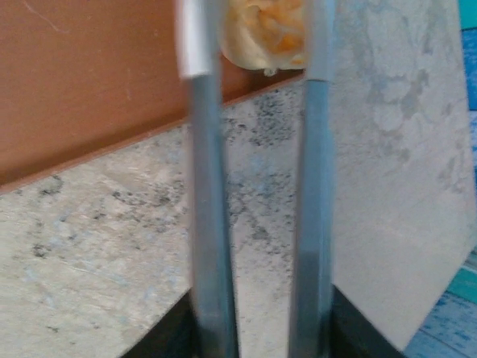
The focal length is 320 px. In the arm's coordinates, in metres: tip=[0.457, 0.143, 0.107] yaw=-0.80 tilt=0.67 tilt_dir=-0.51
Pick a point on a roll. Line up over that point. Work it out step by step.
Roll: pixel (262, 28)
Where the gripper would land: (154, 209)
Offset right in the picture ≈ 0.045 m
Offset up in the picture ≈ 0.086 m
Picture right, in the arm's axes = (cos(yaw), sin(yaw)) = (cos(-0.80), sin(-0.80)) = (0.697, -0.717)
Picture up, in the arm's axes = (-sin(yaw), cos(yaw)) = (0.717, 0.697)
Move = offset right × picture right + offset up × picture up = 0.045 × (0.697, -0.717) + 0.086 × (0.717, 0.697) = (0.093, 0.028) m
Target = tip + move = (0.457, 0.143) + (0.093, 0.028) = (0.550, 0.171) m
Distance to move = √(0.093² + 0.028²) = 0.097 m
Lined up before moving (within 0.02 m)? 0.097 ≥ 0.02, so no
